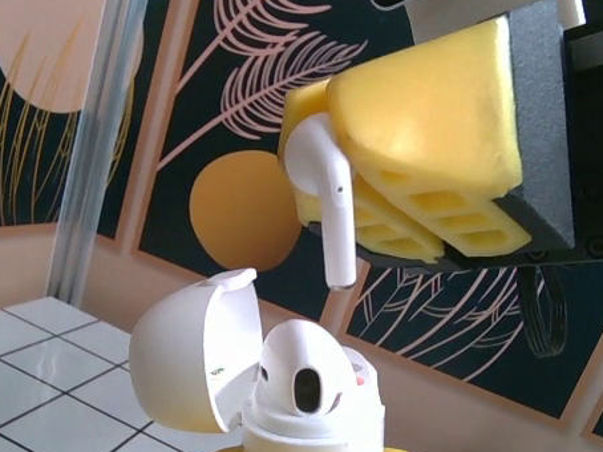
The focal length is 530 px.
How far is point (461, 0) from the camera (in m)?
0.161
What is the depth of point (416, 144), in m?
0.097
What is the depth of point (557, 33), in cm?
12.0
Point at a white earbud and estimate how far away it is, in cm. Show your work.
Position in the image: (316, 162)
Edge pixels: (301, 122), (357, 274)
Span in the image = sqrt((357 - 301)**2 + (274 - 122)**2) = 162 px
Physical span ~ 3.1 cm
Distance = focal length * physical span / span in the image = 530 * 3.1 / 162 = 10.1 cm
